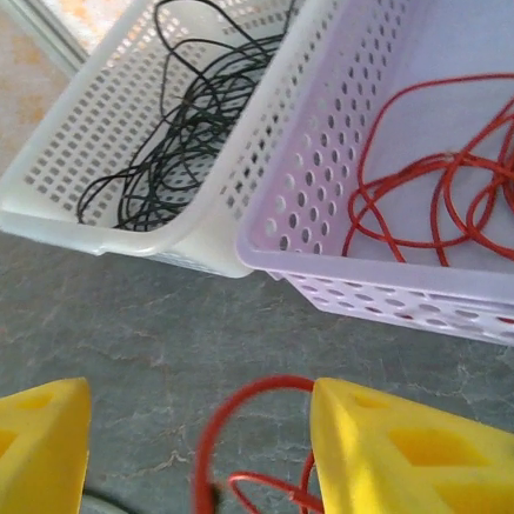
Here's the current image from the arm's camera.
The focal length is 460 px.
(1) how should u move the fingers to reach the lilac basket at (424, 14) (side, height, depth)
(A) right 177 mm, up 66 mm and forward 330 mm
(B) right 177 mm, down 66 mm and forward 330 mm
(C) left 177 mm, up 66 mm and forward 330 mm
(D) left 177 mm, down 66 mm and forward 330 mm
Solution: (A)
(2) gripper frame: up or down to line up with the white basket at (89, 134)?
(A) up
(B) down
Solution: (B)
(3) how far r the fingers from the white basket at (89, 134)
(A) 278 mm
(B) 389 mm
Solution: (B)
